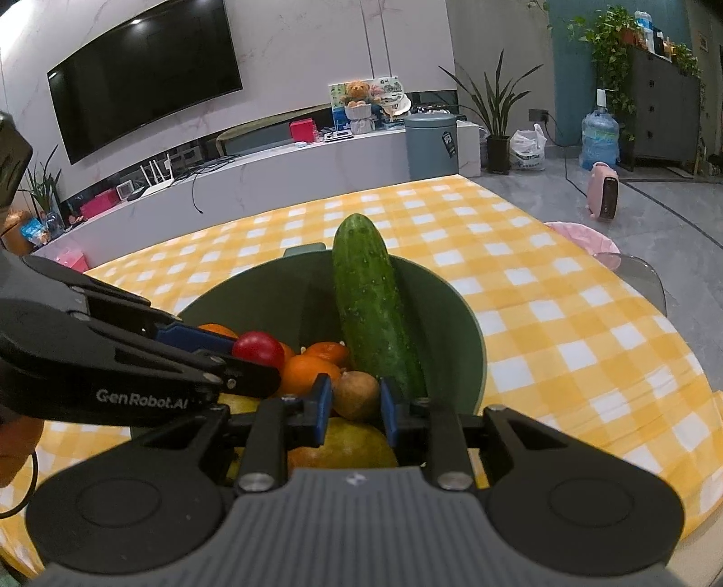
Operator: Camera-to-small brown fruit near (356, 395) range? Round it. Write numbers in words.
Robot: Fifteen centimetres.
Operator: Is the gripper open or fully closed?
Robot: It is partly open, with its two fingertips apart.
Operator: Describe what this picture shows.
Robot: A gripper reaches into a dark green bowl of fruit and a cucumber on a yellow and white checked tablecloth, with a living area in the background.
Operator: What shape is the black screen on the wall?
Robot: The screen is rectangular.
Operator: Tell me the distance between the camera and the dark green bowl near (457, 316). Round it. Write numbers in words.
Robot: Eighteen centimetres.
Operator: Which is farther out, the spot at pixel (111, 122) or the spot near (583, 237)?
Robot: The spot at pixel (111, 122).
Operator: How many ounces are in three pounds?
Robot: 48 ounces
